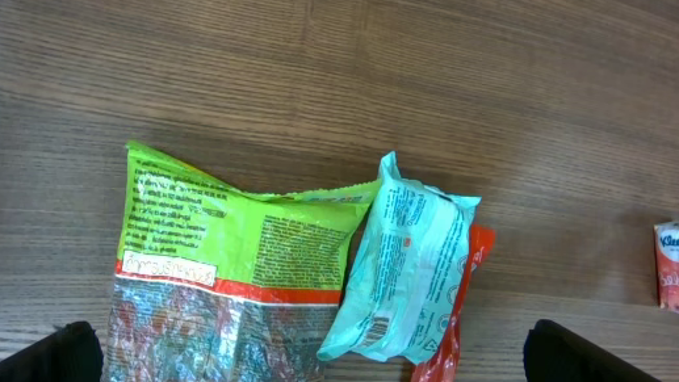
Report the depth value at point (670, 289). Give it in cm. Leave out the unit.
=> 35.7
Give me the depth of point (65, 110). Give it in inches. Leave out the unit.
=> 8.8
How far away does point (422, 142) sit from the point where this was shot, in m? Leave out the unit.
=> 0.293
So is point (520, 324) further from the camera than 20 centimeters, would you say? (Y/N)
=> Y
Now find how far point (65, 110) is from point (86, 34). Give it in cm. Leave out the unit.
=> 4.3
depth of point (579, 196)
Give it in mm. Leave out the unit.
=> 338
